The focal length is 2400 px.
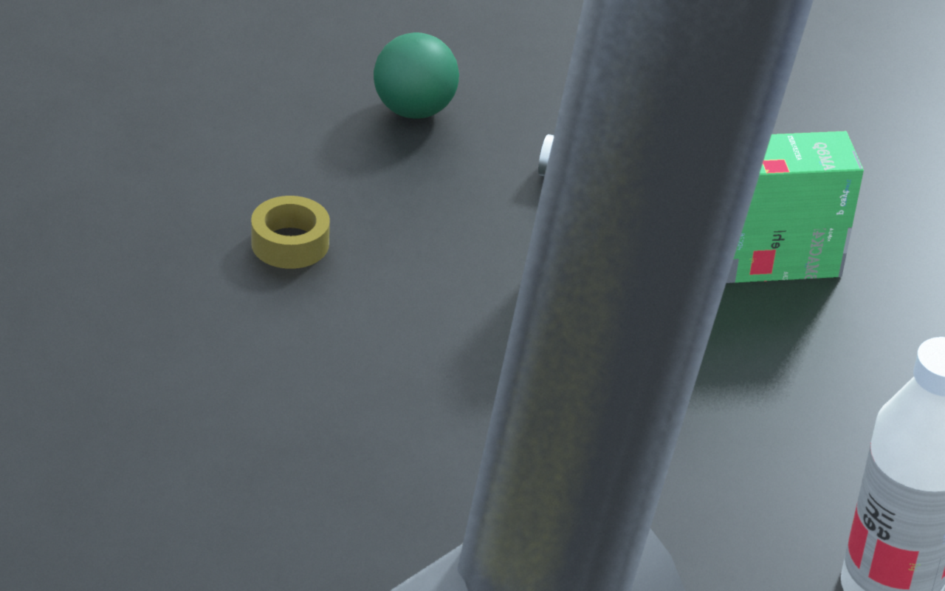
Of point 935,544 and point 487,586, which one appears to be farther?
point 935,544

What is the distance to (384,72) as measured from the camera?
5.147 ft

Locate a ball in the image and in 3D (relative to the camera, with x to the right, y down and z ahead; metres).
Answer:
(416, 75), at (-0.037, -0.143, 1.560)

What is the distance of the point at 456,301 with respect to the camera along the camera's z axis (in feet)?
4.787

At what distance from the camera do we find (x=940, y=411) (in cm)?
119.7

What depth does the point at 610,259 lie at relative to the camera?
2.963 feet

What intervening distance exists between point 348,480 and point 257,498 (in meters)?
0.052

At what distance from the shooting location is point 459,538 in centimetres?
130.8

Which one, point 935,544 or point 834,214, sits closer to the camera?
point 935,544

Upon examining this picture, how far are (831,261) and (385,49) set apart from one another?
0.326 m

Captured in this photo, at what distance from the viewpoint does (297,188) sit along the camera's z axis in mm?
1535

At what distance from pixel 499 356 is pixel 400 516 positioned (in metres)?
0.147

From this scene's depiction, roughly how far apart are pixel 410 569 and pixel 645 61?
0.515 metres

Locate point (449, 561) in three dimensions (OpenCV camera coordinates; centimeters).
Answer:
(-1.0, 12.3, 110.4)

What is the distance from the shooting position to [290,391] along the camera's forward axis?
138.9 centimetres

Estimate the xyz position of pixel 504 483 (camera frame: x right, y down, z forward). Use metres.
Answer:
(0.014, 0.080, 1.017)

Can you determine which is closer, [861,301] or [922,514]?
[922,514]

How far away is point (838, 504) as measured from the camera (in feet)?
4.411
